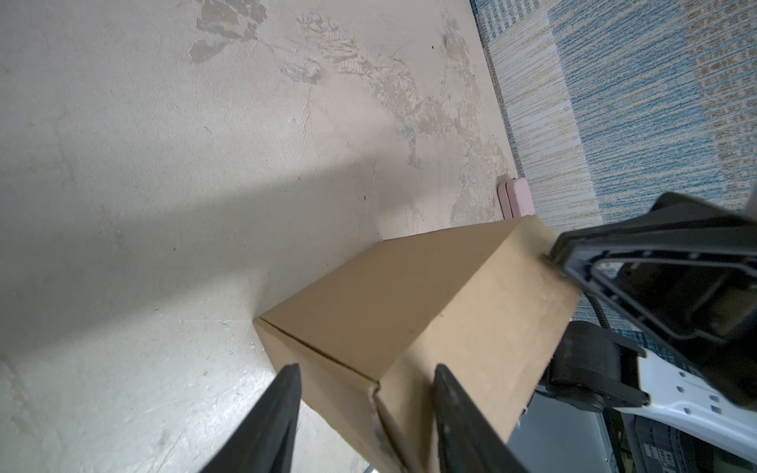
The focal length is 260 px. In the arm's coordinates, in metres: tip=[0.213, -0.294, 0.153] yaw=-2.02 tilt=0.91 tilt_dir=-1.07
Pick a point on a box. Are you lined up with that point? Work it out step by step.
Box: pixel (461, 298)
Where the gripper would land if lowered vertically: (366, 379)
Error right in the image ≈ 0.047 m
Error up in the image ≈ 0.026 m
Image right, in the arm's axes = (cos(yaw), sin(yaw)) = (cos(-2.02), sin(-2.02)) = (-0.434, -0.901)
Image up, in the arm's axes = (-sin(yaw), cos(yaw)) = (0.901, -0.434)
Move = error right * image right + error up * image up = 0.047 * (-0.434, -0.901) + 0.026 * (0.901, -0.434) = (0.003, -0.054) m
Goal = tip + move = (0.213, -0.294) + (0.003, -0.054) = (0.216, -0.348) m
Length of the move = sqrt(0.003^2 + (-0.054)^2) = 0.054 m
Lined up (within 0.02 m)? 0.054 >= 0.02, so no
